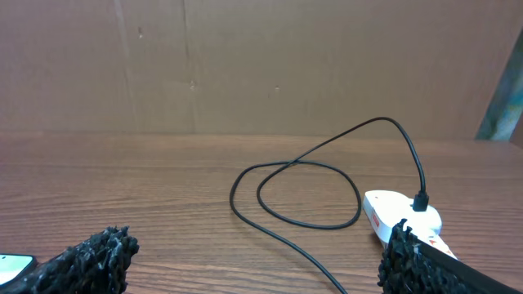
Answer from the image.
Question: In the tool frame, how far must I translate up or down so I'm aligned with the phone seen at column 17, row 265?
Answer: down 17.1 cm

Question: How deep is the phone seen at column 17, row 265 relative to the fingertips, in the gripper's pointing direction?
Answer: 13.7 cm

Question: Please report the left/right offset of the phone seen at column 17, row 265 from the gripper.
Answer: left 26.9 cm

